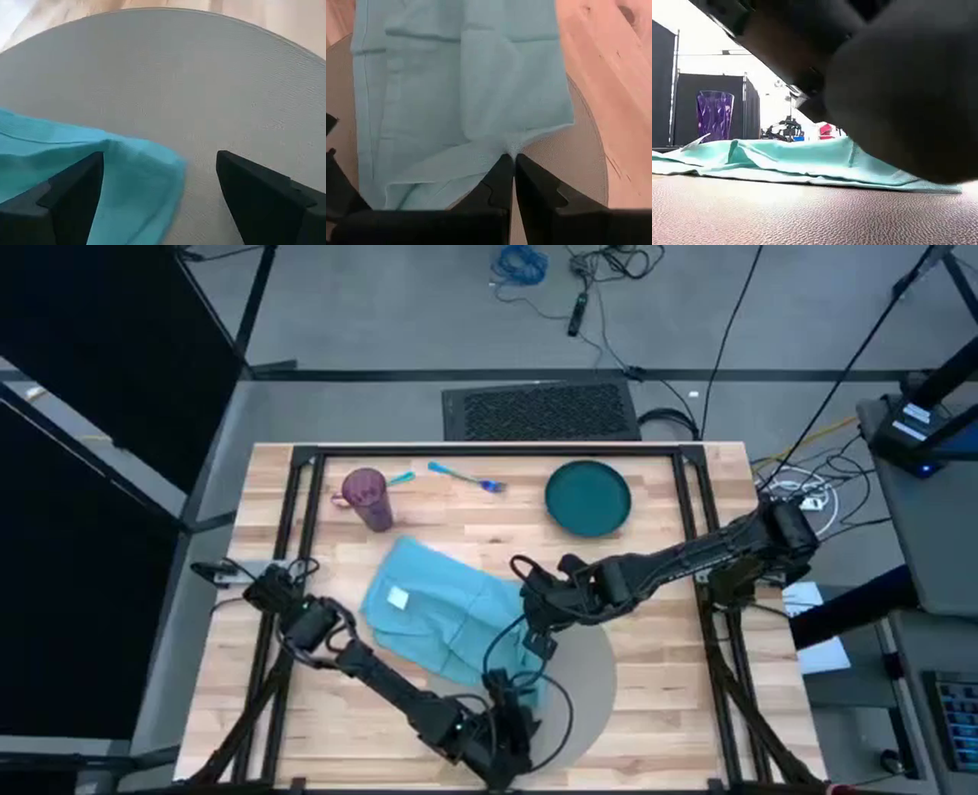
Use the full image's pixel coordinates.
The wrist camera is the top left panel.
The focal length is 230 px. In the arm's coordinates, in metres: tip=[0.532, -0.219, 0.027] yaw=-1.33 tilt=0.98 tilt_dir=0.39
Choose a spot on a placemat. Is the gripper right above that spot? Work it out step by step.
Placemat: pixel (251, 86)
Spot straight below the gripper: (166, 178)
Offset right in the picture ≈ 0.059 m
Offset up in the picture ≈ 0.057 m
Picture right, in the arm's axes = (cos(yaw), sin(yaw)) = (cos(-1.33), sin(-1.33)) = (0.238, -0.971)
Picture up, in the arm's axes = (-sin(yaw), cos(yaw)) = (0.971, 0.238)
Move = offset right × picture right + offset up × picture up = 0.059 × (0.238, -0.971) + 0.057 × (0.971, 0.238) = (0.069, -0.044) m
Goal = tip + move = (0.532, -0.219) + (0.069, -0.044) = (0.601, -0.263) m
Length of the move = √(0.069² + (-0.044)²) = 0.082 m
Lined up (within 0.02 m)? 0.082 ≥ 0.02, so no
